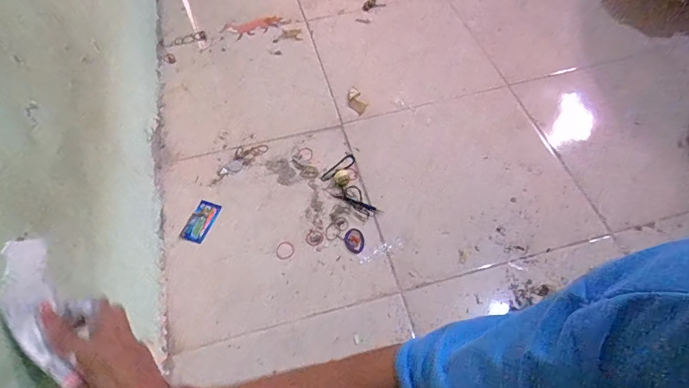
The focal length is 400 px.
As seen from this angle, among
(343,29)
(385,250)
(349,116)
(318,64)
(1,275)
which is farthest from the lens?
(343,29)

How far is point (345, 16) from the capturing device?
115.8 cm

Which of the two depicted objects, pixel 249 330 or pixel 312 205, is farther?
pixel 312 205

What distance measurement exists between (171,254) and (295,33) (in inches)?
26.98

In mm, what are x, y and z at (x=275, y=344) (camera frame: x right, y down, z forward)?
(-110, 239, 644)

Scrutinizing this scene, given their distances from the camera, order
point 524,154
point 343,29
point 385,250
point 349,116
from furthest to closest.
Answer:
point 343,29, point 349,116, point 524,154, point 385,250

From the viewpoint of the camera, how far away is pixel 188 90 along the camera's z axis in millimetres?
981

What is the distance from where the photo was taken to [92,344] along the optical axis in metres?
0.369

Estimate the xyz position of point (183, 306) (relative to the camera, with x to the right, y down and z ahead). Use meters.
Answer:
(-0.274, 0.190, 0.684)

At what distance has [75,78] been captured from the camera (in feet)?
1.930

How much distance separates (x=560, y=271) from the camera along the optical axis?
694mm

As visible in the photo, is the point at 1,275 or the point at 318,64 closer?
the point at 1,275

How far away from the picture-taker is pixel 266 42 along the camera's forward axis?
1105 millimetres

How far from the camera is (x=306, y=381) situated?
38.0 cm

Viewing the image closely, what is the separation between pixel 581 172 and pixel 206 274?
0.755 metres

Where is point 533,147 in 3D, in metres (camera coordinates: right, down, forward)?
(0.389, -0.096, 0.829)

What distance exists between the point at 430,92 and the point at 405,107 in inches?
12.33

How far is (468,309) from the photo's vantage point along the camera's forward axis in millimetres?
662

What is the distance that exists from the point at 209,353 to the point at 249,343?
6.4 centimetres

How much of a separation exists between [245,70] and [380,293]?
65.2 centimetres

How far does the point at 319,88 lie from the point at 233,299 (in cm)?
56.1

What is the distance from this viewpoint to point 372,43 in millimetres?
1189

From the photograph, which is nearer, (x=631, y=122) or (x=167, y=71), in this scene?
(x=631, y=122)
